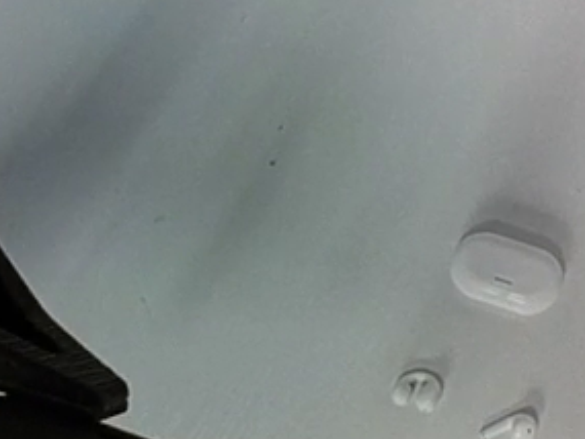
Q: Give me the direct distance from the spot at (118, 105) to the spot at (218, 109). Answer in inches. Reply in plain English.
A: Roughly 3.3 inches in a straight line.
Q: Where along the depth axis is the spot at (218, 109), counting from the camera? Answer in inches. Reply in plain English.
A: Its depth is about 19.6 inches.
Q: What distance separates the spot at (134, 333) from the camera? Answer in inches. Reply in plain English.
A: I'd say 18.0 inches.
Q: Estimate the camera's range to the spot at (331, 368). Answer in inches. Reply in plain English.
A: Approximately 16.6 inches.
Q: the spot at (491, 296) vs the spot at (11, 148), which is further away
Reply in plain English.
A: The spot at (11, 148) sits farther back.
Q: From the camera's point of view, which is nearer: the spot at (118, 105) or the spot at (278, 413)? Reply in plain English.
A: The spot at (278, 413) sits closer.
